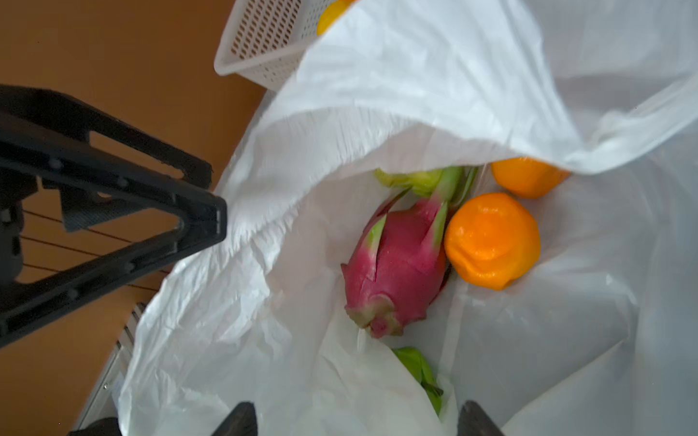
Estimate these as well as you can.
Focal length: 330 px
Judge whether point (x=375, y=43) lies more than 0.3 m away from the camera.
No

